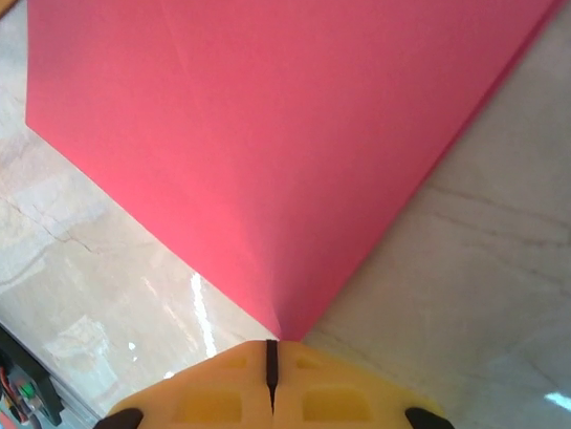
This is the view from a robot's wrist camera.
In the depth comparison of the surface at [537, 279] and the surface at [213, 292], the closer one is the surface at [537, 279].
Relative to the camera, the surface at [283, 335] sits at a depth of 96 mm.
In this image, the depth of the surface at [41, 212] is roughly 153 mm.
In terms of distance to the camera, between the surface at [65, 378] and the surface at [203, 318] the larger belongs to the surface at [65, 378].
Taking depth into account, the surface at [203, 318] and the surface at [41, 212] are 84 mm apart.
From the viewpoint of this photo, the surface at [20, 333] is 288 mm away.
